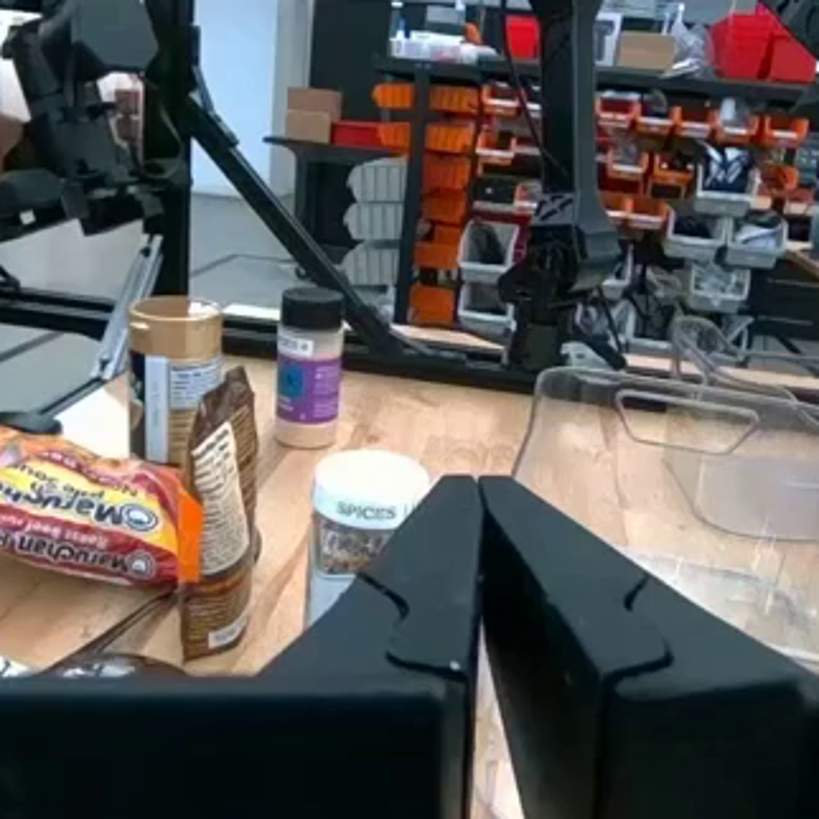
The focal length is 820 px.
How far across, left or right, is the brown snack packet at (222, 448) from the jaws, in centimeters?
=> left by 8.6 cm
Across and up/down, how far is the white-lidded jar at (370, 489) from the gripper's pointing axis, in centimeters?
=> left by 2.0 cm and down by 10.1 cm
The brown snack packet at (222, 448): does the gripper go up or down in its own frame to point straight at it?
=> down
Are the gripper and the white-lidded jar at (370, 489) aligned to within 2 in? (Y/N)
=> N
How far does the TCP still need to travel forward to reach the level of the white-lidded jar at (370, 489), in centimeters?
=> 18.3 cm
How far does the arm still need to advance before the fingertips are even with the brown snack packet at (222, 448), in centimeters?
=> 22.5 cm
